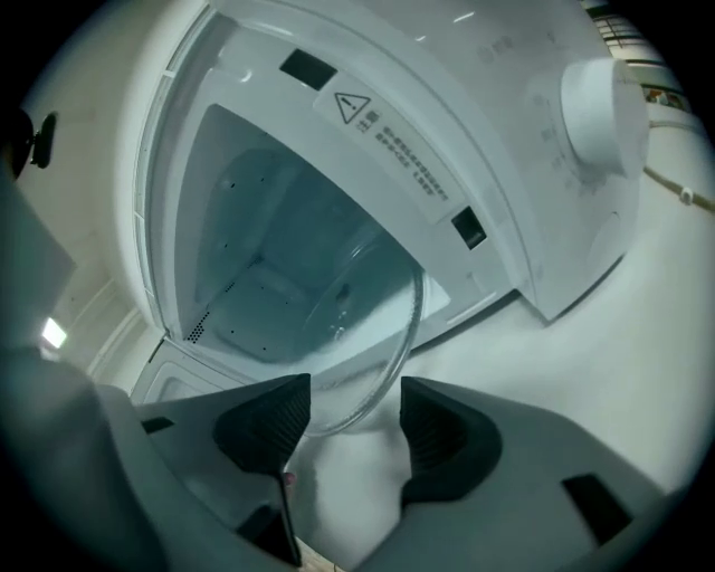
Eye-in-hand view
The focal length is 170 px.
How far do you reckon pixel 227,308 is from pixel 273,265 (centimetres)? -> roughly 15.5 centimetres
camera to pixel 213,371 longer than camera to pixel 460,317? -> yes
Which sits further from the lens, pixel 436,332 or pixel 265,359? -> pixel 265,359
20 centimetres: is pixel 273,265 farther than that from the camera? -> yes
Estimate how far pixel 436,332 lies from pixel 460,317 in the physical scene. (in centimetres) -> roughly 2.5 centimetres
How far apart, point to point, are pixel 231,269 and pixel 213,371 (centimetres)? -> roughly 18.7 centimetres
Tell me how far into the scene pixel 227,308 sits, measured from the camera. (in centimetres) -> roughly 25.7 centimetres
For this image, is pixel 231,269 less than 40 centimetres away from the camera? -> yes
